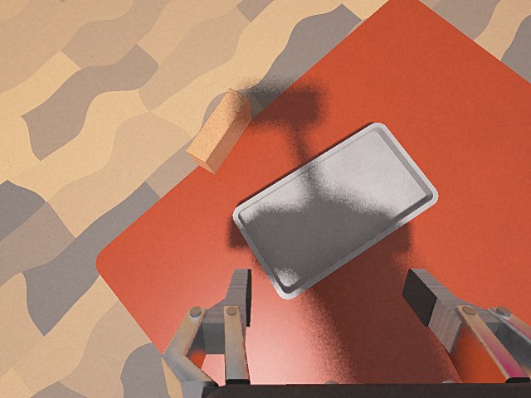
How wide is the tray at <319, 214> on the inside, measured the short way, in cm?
7.3 centimeters
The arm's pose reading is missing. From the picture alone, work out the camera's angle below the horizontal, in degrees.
79°
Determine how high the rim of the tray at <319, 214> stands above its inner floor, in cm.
0.8 centimeters
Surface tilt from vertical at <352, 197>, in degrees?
90°
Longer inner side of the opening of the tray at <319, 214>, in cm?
14.1 centimeters
